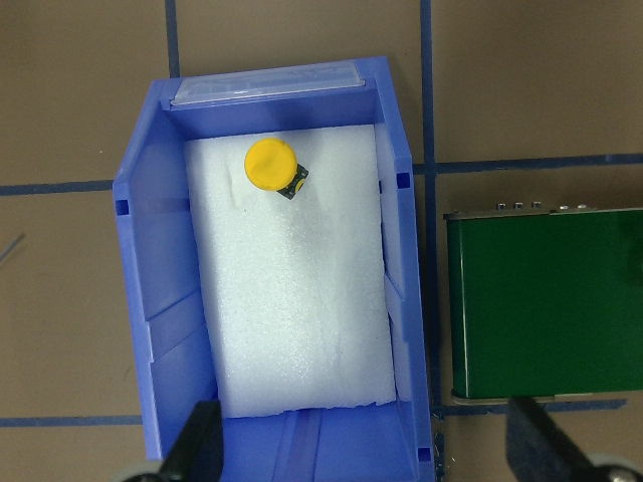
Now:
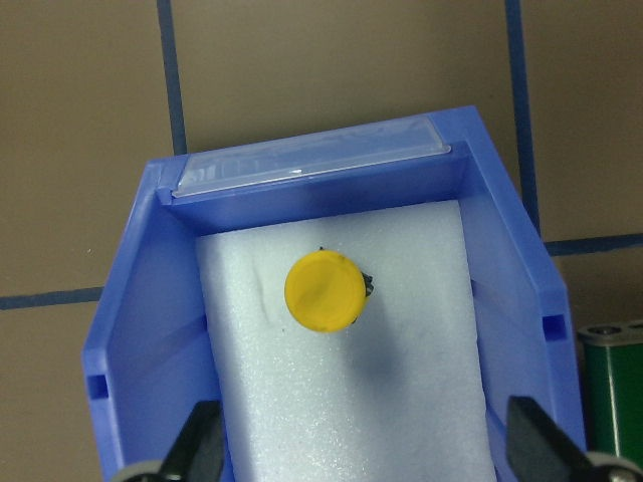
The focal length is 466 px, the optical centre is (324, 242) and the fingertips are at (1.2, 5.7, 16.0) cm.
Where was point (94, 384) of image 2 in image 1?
[120, 206]
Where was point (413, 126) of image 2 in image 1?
[342, 66]
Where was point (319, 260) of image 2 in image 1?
[267, 143]
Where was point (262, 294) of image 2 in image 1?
[231, 185]
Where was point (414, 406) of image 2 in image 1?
[335, 267]
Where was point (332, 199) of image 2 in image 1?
[283, 116]
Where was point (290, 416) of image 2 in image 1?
[247, 272]
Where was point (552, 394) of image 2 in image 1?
[398, 228]
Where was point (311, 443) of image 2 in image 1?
[261, 292]
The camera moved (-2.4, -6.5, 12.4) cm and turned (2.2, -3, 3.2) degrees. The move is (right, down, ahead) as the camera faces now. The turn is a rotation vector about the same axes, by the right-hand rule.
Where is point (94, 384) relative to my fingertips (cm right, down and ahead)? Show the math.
In image 1: (120, 206)
Lens distortion: small
With the camera's turn undone = (120, 206) rotated by (-2.2, 3, -3.2) degrees = (148, 235)
Disparity in y = 235 − 384 = -149 px
Pixels from centre = 235 − 242 = -7 px
Depth = (focal length × move down − pixels from centre × move ahead) / disparity = (466 × (-6.5) − (-7) × 12.4) / (-149) = (-3029 − (-86.8)) / (-149) = -2942.2 / (-149) = 19.7 cm
Right of the camera = (x − centre x) × depth / focal length = (94 − 324) × 19.7 / 466 = -9.7 cm
Down from the camera = (y − centre y) × depth / focal length = (384 − 242) × 19.7 / 466 = 6.0 cm
From the fingertips = (right, down, depth) − fingertips = (-9.7, 6.0, 19.7) − (1.2, 5.7, 16.0) = (-10.9, 0.3, 3.7) cm
Is that point where the fingertips would close? no
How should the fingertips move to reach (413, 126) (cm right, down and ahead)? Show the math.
In image 1: (342, 66)
Lens distortion: small
With the camera's turn undone = (342, 66) rotated by (-2.2, 3, -3.2) degrees = (357, 84)
Disparity in x = 357 − 413 = -56 px
Pixels from centre = 357 − 324 = 33 px
Depth = (focal length × move right − pixels from centre × move ahead) / disparity = (466 × (-2.4) − 33 × 12.4) / (-56) = (-1118.4 − 409.2) / (-56) = -1527.6 / (-56) = 27.3 cm
Right of the camera = (x − centre x) × depth / focal length = (413 − 324) × 27.3 / 466 = 5.2 cm
Down from the camera = (y − centre y) × depth / focal length = (126 − 242) × 27.3 / 466 = -6.8 cm
From the fingertips = (right, down, depth) − fingertips = (5.2, -6.8, 27.3) − (1.2, 5.7, 16.0) = (4.0, -12.5, 11.3) cm
Is that point where the fingertips would close? no
